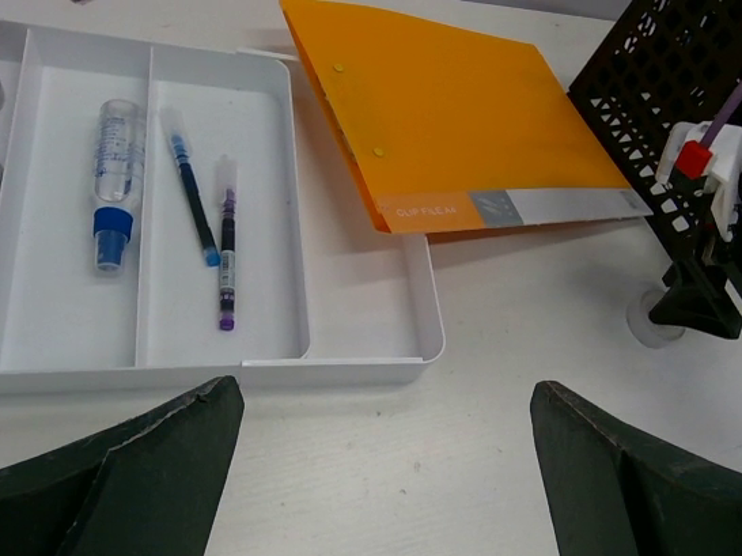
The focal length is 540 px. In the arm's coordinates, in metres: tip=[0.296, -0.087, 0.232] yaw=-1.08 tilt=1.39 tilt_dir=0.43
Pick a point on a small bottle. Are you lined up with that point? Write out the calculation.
Small bottle: at (118, 189)
Where the gripper would land if lowered vertically: (288, 513)
Gap right in the picture ≈ -0.138 m
Gap up in the picture ≈ 0.192 m
Picture right, in the arm's axes = (cos(yaw), sin(yaw)) = (cos(-1.08), sin(-1.08)) = (0.471, -0.882)
Picture up, in the arm's axes = (-sin(yaw), cos(yaw)) = (0.882, 0.471)
Move = gap right * picture right + gap up * picture up = -0.138 * (0.471, -0.882) + 0.192 * (0.882, 0.471) = (0.104, 0.212) m
New position = tip + move = (0.296, -0.087) + (0.104, 0.212) = (0.400, 0.125) m
Length of the move = sqrt(0.104^2 + 0.212^2) = 0.236 m
Lined up (within 0.02 m)? 0.236 >= 0.02, so no
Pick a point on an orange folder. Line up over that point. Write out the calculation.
Orange folder: at (460, 132)
Where the gripper would land if lowered vertically: (288, 513)
Gap right in the picture ≈ 0.104 m
Gap up in the picture ≈ 0.306 m
Picture right, in the arm's axes = (cos(yaw), sin(yaw)) = (cos(-1.08), sin(-1.08)) = (0.471, -0.882)
Picture up, in the arm's axes = (-sin(yaw), cos(yaw)) = (0.882, 0.471)
Move = gap right * picture right + gap up * picture up = 0.104 * (0.471, -0.882) + 0.306 * (0.882, 0.471) = (0.319, 0.052) m
New position = tip + move = (0.296, -0.087) + (0.319, 0.052) = (0.615, -0.035) m
Length of the move = sqrt(0.319^2 + 0.052^2) = 0.323 m
Already lined up (within 0.02 m)? 0.323 >= 0.02, so no
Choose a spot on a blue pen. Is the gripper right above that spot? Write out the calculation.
Blue pen: at (170, 116)
Where the gripper would land if lowered vertically: (288, 513)
Gap right in the picture ≈ -0.126 m
Gap up in the picture ≈ 0.286 m
Picture right, in the arm's axes = (cos(yaw), sin(yaw)) = (cos(-1.08), sin(-1.08)) = (0.471, -0.882)
Picture up, in the arm's axes = (-sin(yaw), cos(yaw)) = (0.882, 0.471)
Move = gap right * picture right + gap up * picture up = -0.126 * (0.471, -0.882) + 0.286 * (0.882, 0.471) = (0.193, 0.246) m
New position = tip + move = (0.296, -0.087) + (0.193, 0.246) = (0.489, 0.159) m
Length of the move = sqrt(0.193^2 + 0.246^2) = 0.313 m
Lined up (within 0.02 m)? 0.313 >= 0.02, so no
